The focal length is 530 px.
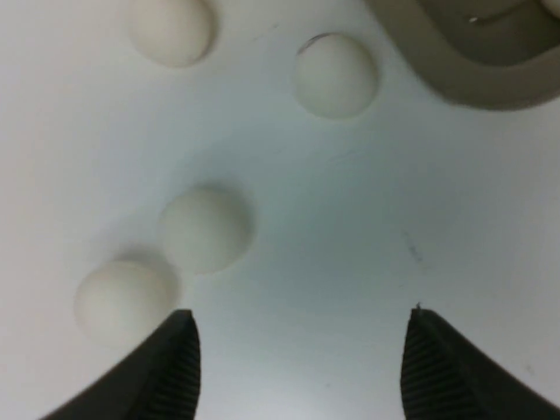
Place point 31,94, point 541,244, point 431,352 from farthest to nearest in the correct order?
point 31,94, point 541,244, point 431,352

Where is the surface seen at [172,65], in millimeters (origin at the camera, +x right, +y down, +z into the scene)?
(-61, -82, 301)

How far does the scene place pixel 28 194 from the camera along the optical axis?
0.295 meters

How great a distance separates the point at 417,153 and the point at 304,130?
6.1 cm

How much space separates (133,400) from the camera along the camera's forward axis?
0.260ft

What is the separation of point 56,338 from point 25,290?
32mm

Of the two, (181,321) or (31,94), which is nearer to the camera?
(181,321)

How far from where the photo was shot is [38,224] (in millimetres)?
290

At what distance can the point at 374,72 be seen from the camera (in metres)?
0.286

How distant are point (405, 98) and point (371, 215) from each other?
0.067 metres

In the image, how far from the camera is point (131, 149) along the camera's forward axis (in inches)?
11.55

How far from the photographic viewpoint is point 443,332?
4.01 inches

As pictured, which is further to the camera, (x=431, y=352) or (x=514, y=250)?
(x=514, y=250)

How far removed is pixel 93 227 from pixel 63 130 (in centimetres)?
6.0

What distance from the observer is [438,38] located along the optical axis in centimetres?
18.9

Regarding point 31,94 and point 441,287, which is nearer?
point 441,287

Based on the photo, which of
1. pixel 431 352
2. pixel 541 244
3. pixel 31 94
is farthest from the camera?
pixel 31 94

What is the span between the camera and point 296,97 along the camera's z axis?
290 mm

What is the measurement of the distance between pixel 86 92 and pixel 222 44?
83 millimetres

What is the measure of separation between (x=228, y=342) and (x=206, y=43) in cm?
16.5

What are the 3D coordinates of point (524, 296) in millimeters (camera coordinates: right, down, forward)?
(118, 42, 252)

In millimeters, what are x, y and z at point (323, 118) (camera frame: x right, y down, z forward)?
(24, -49, 285)

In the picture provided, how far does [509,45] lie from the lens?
27.8 cm
